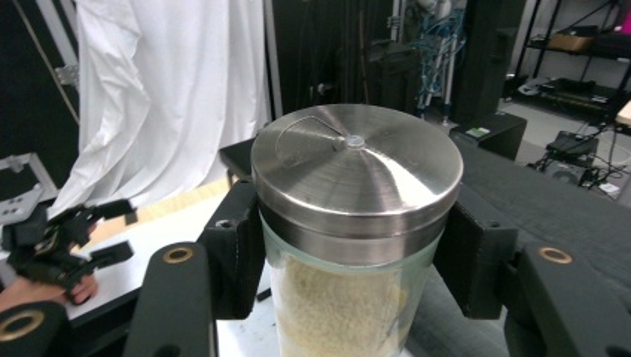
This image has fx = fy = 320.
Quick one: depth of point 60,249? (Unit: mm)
It's 376 mm away.

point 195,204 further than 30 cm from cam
yes

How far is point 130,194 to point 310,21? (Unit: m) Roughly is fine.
Somewhere around 1.40 m.

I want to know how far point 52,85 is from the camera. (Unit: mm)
Estimated at 1465 mm.

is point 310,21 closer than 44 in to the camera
no

